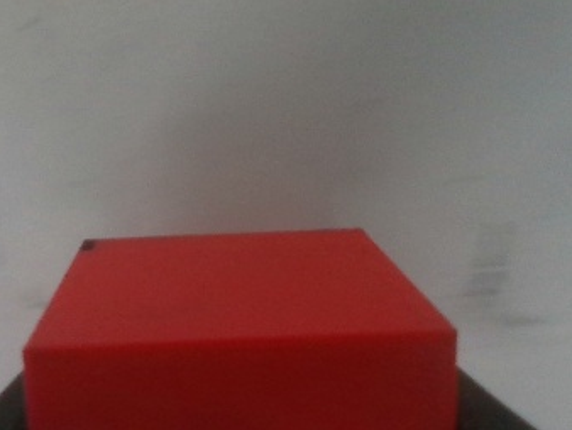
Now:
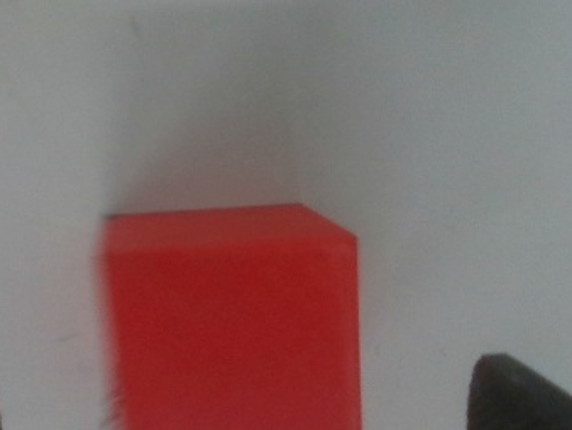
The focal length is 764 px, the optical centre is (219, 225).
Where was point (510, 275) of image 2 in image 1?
out of view
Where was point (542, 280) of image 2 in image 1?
out of view
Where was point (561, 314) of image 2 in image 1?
out of view
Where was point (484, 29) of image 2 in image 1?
out of view
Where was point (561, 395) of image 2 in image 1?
on the gripper
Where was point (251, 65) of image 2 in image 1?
out of view
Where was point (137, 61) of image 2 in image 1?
out of view
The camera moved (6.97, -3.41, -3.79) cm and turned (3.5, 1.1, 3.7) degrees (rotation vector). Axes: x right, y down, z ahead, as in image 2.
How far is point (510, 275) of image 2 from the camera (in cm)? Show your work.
Match in image 1: out of view, so can't triangulate
Estimated depth ≈ 20.6 cm
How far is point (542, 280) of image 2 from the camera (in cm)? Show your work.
Match in image 1: out of view, so can't triangulate
Estimated depth ≈ 20.7 cm
